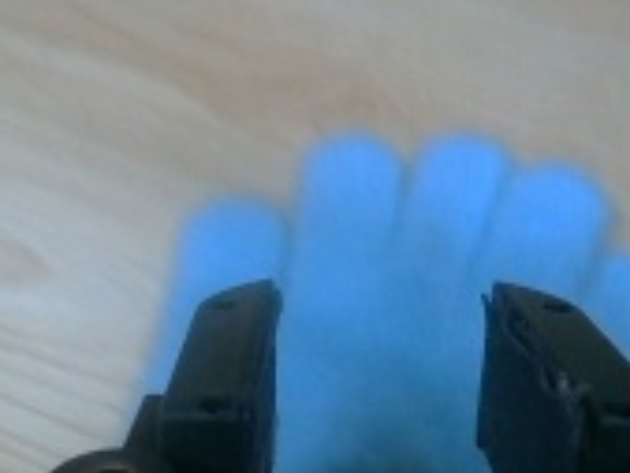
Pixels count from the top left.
<question>What's the camera depth reading for the glove at (x=441, y=225) in cm? Tell me briefly.</question>
<answer>15.0 cm, roughly.</answer>
<question>From the glove at (x=441, y=225), how far is the point at (x=575, y=57) in cm? Tell me briefly.</question>
<answer>Straight line: 6.2 cm.</answer>
<question>Along the viewing direction, how far away is the point at (x=575, y=57) in cm? Answer in a sentence.</question>
<answer>That's 18.6 cm.</answer>
<question>Find the distance between the point at (x=76, y=418) and the point at (x=255, y=180). Use cm. Tell me briefly.</question>
<answer>Looks like 5.9 cm.</answer>
